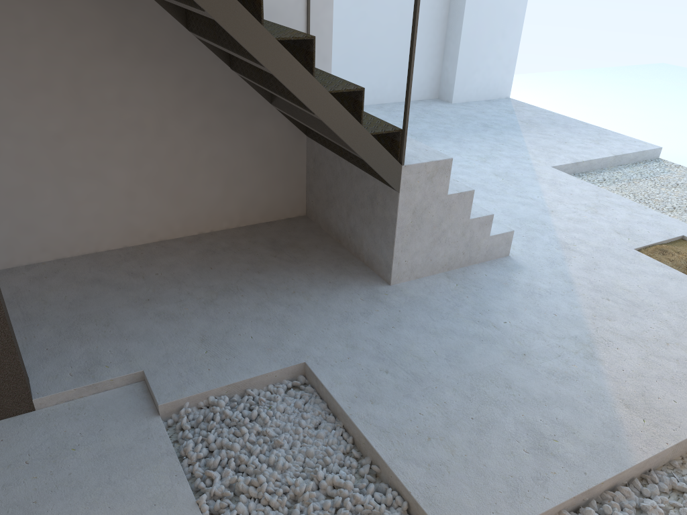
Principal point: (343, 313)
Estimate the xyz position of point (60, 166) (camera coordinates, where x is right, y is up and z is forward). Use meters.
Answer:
(-1.62, 0.84, 3.38)

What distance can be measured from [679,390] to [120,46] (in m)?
3.37

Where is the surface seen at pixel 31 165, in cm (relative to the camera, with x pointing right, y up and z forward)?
(-174, 83, 330)

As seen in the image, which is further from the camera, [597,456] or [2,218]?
[2,218]

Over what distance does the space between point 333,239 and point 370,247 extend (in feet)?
1.51

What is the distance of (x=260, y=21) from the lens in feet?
8.04

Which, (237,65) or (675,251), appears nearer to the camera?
(237,65)

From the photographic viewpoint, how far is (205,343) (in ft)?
9.69

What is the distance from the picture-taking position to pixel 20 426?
98.5 inches

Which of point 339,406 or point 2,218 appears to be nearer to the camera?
point 339,406

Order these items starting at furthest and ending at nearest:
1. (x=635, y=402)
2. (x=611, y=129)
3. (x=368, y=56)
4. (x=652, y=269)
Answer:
(x=611, y=129) → (x=368, y=56) → (x=652, y=269) → (x=635, y=402)

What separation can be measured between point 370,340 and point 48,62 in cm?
222

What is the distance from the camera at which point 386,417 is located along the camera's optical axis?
255cm

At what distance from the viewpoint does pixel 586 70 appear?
14177mm

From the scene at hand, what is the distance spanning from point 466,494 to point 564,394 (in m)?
0.82

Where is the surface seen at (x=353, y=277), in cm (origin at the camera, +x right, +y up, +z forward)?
(6, 21, 358)

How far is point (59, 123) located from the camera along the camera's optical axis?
327 cm

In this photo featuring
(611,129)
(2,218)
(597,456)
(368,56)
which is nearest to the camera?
(597,456)

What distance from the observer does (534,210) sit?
4.60 m

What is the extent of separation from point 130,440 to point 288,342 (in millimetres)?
891

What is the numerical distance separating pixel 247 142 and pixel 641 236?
286 cm

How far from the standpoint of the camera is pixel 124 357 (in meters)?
2.83

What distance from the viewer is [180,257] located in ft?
12.2
